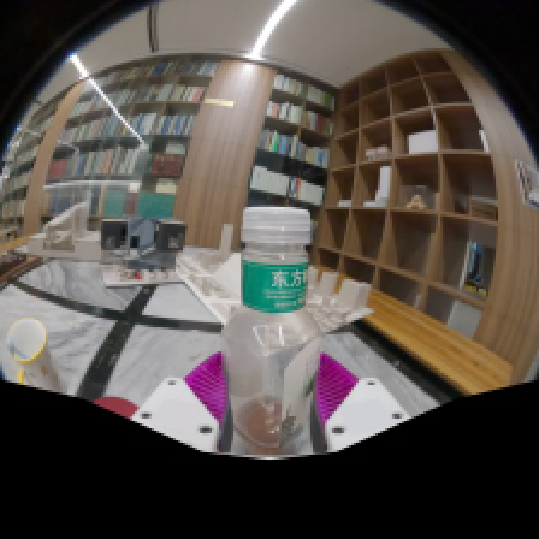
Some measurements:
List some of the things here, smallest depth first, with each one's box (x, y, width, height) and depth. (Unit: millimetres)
- white architectural model: [176, 253, 197, 81], 679 mm
- book: [103, 188, 25, 29], 1772 mm
- book: [152, 154, 31, 22], 1859 mm
- book: [137, 190, 39, 29], 1949 mm
- book: [164, 140, 21, 14], 2037 mm
- wooden bookshelf: [248, 70, 111, 151], 2098 mm

